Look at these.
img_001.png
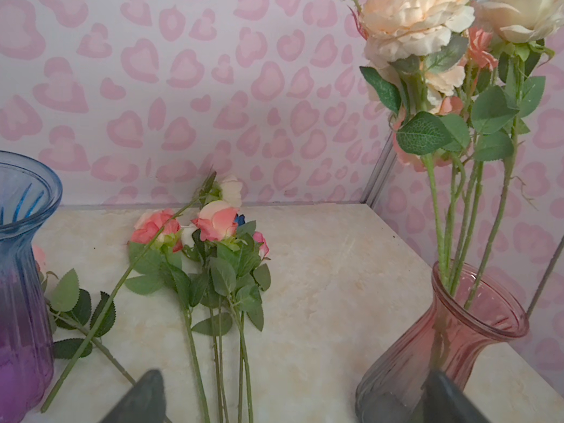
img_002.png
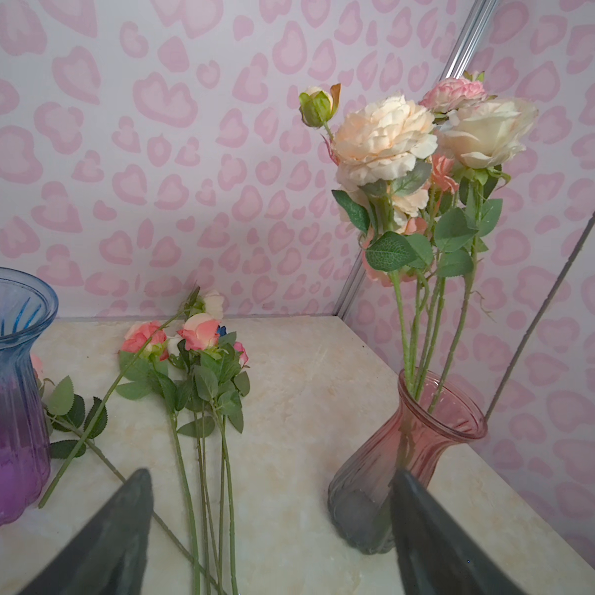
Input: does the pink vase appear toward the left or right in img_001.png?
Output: right
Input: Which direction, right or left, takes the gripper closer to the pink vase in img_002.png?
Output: right
